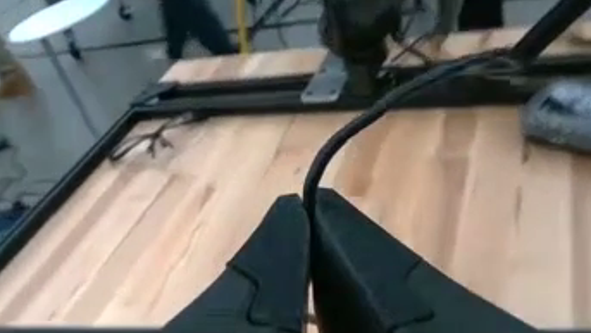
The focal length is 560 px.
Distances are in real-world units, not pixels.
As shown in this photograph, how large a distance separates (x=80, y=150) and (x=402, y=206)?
222.2 centimetres

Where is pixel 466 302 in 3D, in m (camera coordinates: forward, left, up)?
(0.068, -0.020, -0.016)

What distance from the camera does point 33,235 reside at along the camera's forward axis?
2.209 feet

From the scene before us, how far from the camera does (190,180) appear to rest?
0.68 meters

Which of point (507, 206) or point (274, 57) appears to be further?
point (274, 57)

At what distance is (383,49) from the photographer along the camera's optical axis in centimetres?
66.8

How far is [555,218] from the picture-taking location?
0.49 meters

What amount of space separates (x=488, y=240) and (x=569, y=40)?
33.1 centimetres

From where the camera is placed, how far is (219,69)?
894 millimetres

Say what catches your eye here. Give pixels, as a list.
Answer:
- cord (388, 106)

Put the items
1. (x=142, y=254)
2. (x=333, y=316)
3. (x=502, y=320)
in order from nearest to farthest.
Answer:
1. (x=502, y=320)
2. (x=333, y=316)
3. (x=142, y=254)

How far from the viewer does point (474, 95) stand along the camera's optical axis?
63.7 cm

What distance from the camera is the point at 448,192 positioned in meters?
0.55

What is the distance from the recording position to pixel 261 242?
0.08 m

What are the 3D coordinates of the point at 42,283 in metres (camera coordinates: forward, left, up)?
(0.598, 0.277, -0.128)

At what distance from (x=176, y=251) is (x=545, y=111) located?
1.291 feet

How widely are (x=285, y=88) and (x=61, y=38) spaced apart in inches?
137.05

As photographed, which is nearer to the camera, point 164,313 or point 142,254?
point 164,313
